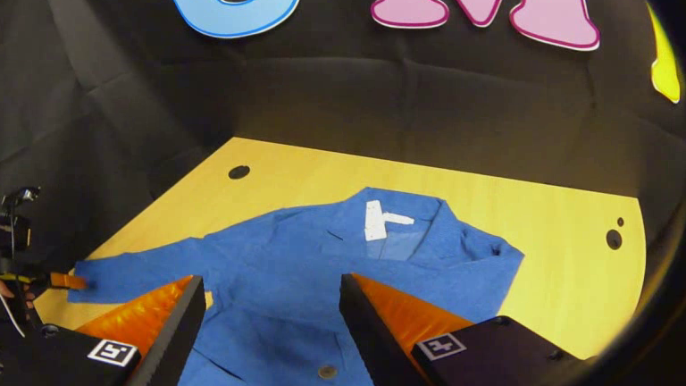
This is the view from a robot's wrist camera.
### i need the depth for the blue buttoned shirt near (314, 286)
The depth of the blue buttoned shirt near (314, 286) is 40.1 cm.

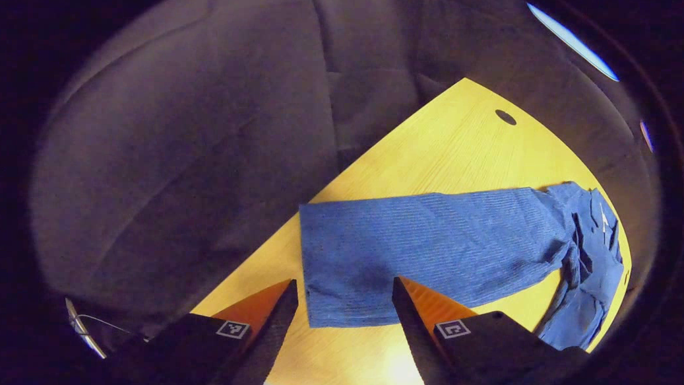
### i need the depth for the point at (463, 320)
The depth of the point at (463, 320) is 6.5 cm.

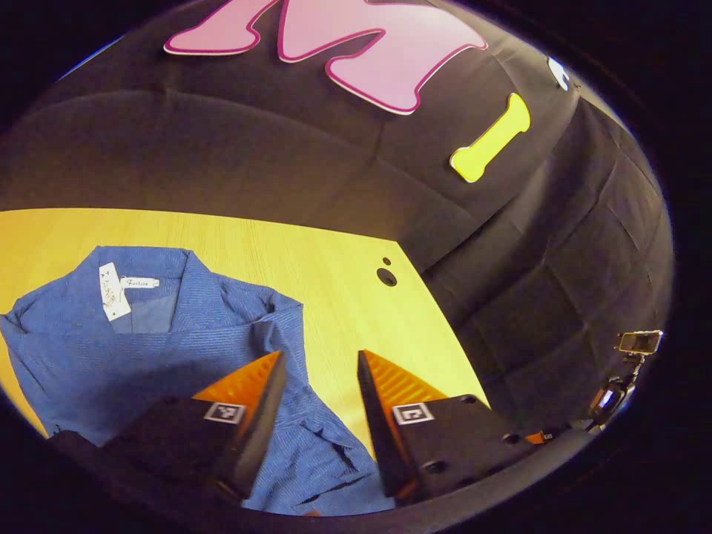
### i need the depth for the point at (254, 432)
The depth of the point at (254, 432) is 5.6 cm.

